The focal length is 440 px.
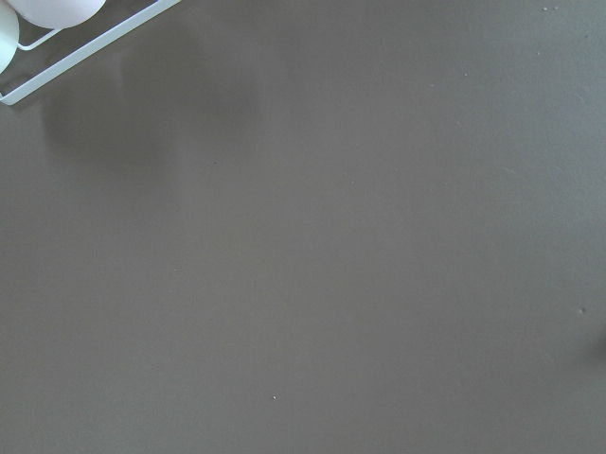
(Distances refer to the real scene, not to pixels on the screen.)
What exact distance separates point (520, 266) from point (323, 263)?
6.71 inches

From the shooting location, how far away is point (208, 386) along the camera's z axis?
0.372 metres

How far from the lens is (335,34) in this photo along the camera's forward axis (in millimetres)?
382

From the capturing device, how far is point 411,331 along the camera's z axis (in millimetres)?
377

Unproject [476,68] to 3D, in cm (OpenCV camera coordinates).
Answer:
(15.1, -14.1, 38.4)

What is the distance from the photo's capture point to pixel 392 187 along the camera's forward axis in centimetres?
38.0

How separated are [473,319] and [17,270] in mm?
391

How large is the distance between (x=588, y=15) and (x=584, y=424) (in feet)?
1.178

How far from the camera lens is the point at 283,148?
37.9 cm

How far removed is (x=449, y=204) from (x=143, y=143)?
26.8cm

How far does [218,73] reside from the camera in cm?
37.9

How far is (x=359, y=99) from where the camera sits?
381 mm

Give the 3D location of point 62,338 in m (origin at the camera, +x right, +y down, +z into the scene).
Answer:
(-0.204, 0.092, 0.371)

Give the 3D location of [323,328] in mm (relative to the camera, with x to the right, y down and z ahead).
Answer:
(17, 85, 376)

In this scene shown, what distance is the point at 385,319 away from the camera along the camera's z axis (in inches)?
14.85

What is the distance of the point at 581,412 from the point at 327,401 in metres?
0.221

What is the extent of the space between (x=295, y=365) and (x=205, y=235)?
0.135 meters

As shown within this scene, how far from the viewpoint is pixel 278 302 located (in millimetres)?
376
